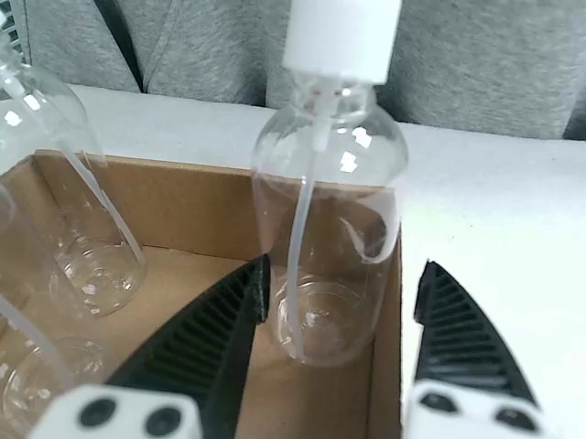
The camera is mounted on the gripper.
Camera distance of the spot at pixel (x=79, y=395)? Use cm. Digits only.

7.5

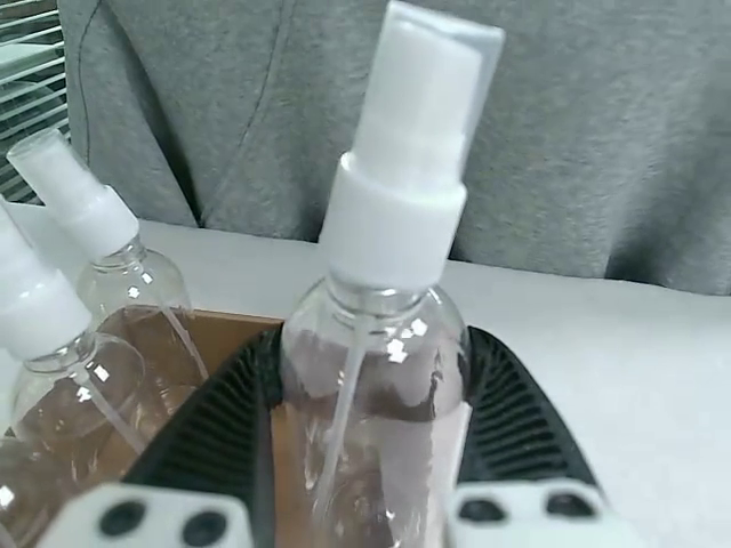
Camera distance of the spot at pixel (x=231, y=38)? Use cm. Digits only.

32.1

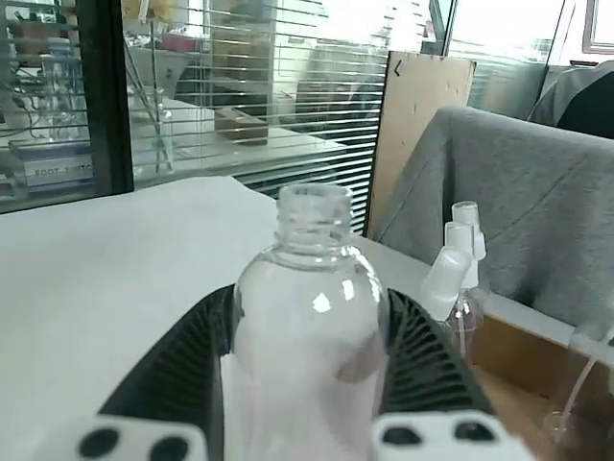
Camera distance of the spot at pixel (x=328, y=302)? Use cm. Digits only.

11.2

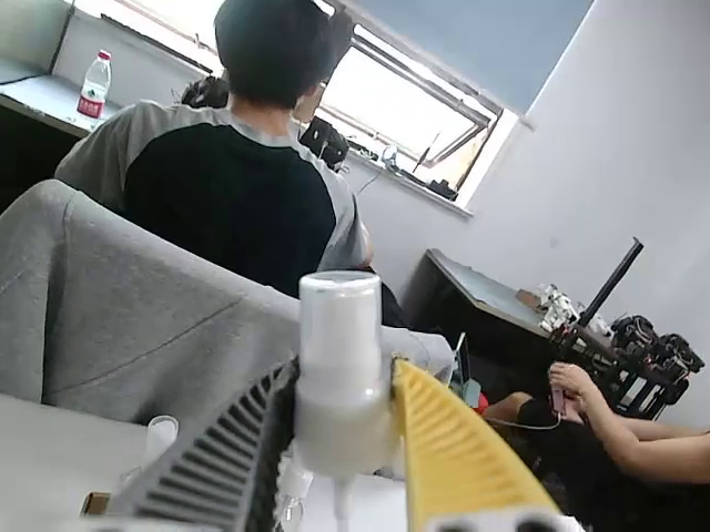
Camera distance of the spot at pixel (x=254, y=89)? Use cm. Digits only.

77.1

